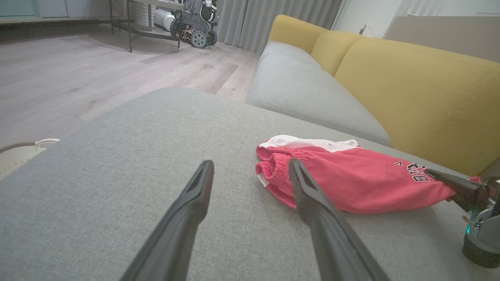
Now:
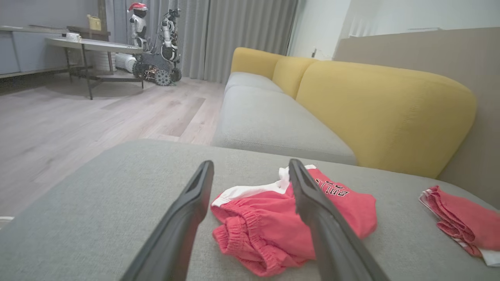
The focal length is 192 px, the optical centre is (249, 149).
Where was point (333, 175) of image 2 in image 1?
[368, 149]
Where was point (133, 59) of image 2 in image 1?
[172, 17]
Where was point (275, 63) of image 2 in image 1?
[317, 36]
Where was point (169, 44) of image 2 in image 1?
[209, 4]
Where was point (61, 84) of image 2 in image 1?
[104, 34]
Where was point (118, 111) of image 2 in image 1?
[155, 66]
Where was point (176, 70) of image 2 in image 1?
[213, 33]
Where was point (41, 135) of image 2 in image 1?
[86, 78]
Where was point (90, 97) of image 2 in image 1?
[130, 50]
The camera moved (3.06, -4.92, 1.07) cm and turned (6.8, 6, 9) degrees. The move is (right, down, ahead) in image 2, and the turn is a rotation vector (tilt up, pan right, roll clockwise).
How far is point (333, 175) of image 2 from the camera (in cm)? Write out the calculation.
In image 1: (368, 149)
Lens distortion: small
With the camera's turn undone = (368, 149) rotated by (-6.8, -6, -9) degrees = (342, 155)
Parallax in y = 155 - 175 = -20 px
Pixels from centre = 155 - 149 = 6 px
Depth = (focal length * move down - pixels from centre * move ahead) / parallax = (192 * (-4.92) - 6 * 1.07) / (-20) = (-944.64 - 6.42) / (-20) = -951.06 / (-20) = 47.6 cm
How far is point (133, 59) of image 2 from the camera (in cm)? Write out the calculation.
In image 1: (172, 17)
Lens distortion: small
With the camera's turn undone = (172, 17) rotated by (-6.8, -6, -9) degrees = (136, 57)
Parallax in x = 136 - 133 = 3 px, too small to triangulate
Estimated depth: about 265.0 cm
